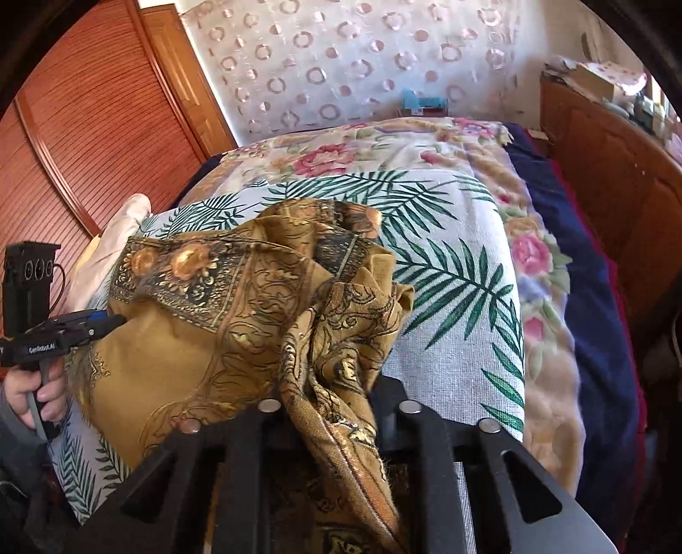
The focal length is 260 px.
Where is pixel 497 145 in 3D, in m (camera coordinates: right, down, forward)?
(0.635, -0.586, 0.808)

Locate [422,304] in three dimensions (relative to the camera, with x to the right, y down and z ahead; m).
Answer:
(0.071, 0.011, 0.220)

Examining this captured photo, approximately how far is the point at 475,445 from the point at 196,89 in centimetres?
239.3

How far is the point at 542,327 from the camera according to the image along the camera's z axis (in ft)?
1.407

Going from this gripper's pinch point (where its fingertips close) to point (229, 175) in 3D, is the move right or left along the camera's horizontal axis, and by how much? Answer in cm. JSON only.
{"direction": "left", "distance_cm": 50.7}

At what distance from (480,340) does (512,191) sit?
2.328 ft

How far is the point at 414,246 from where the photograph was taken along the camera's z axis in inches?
10.02

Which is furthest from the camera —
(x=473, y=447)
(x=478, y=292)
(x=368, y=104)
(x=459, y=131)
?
(x=368, y=104)

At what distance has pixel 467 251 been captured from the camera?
23.8cm

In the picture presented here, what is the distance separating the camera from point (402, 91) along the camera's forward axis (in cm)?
140.8

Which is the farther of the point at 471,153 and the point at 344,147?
the point at 344,147

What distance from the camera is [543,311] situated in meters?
0.447

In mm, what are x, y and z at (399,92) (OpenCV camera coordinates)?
(408, -1376, 1415)

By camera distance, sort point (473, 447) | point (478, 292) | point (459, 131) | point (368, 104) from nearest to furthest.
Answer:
1. point (473, 447)
2. point (478, 292)
3. point (459, 131)
4. point (368, 104)

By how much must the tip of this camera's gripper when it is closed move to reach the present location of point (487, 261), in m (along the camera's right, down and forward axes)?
(0.142, -0.065, 0.098)

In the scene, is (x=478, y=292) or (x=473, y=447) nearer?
(x=473, y=447)

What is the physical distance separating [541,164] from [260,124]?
202.3 cm

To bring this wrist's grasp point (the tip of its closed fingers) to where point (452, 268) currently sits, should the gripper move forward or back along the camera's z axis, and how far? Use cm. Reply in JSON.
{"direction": "forward", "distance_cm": 10.2}

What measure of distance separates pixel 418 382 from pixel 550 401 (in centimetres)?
39.7

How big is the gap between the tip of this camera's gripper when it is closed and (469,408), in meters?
0.109

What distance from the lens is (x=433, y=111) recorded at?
1.330 m

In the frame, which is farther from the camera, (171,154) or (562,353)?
(171,154)

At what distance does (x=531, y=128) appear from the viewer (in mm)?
1275

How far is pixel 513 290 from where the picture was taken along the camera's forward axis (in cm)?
20.8

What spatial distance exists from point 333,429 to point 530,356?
1.678 ft

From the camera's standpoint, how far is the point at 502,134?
843mm

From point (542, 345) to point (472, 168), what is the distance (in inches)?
24.61
